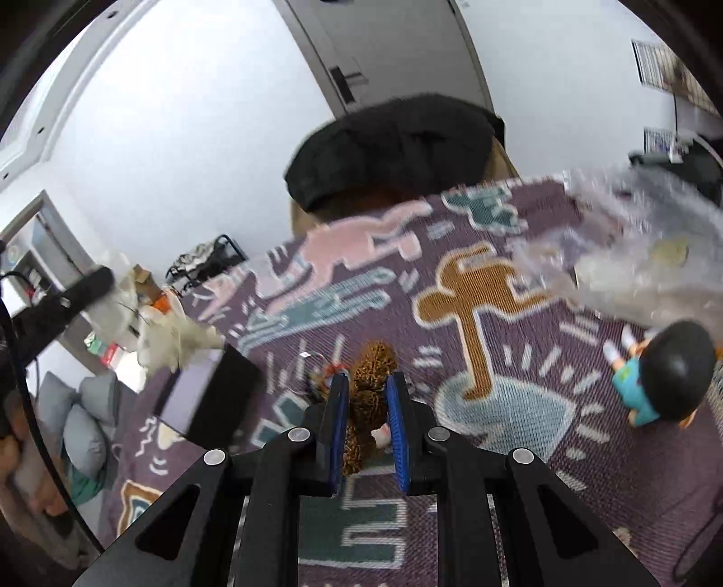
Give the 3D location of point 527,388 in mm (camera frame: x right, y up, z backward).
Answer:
(127, -61, -186)

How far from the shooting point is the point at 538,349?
8.01 inches

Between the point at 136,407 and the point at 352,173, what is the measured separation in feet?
2.051

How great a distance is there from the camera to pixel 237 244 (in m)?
1.843

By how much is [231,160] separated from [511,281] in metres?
1.746

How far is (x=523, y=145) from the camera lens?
106.0 centimetres

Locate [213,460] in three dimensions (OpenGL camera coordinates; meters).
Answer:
(-0.043, -0.042, -0.062)

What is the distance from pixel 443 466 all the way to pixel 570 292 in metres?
0.188

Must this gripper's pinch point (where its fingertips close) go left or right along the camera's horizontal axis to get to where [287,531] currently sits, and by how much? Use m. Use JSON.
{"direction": "left", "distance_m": 0.018}

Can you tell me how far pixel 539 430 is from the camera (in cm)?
16.1

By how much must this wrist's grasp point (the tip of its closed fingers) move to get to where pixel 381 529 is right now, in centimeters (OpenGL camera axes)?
(1.0, -12.3, -2.7)

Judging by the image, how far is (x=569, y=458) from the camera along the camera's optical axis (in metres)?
0.137

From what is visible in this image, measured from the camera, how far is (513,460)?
0.063 m

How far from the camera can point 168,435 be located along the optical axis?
297 mm

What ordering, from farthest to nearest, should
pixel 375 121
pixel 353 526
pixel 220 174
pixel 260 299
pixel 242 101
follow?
1. pixel 220 174
2. pixel 242 101
3. pixel 375 121
4. pixel 260 299
5. pixel 353 526

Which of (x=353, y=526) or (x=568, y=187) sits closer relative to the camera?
(x=353, y=526)

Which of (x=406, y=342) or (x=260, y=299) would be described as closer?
(x=406, y=342)

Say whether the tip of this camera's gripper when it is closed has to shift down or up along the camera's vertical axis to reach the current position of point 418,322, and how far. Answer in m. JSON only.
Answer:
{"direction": "up", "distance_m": 0.025}

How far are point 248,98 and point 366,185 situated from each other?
1275 mm

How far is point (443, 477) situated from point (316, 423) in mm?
45

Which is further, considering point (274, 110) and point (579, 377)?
point (274, 110)

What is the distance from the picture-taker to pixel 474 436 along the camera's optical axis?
0.181 metres

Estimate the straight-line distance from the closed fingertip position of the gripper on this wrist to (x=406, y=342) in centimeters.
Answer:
14.2

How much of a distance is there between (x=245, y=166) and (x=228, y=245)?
23.16 inches

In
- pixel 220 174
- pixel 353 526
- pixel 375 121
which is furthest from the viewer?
pixel 220 174

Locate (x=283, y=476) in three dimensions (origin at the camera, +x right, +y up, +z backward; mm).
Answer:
(-21, -43, -61)

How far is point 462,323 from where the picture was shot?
0.254 m
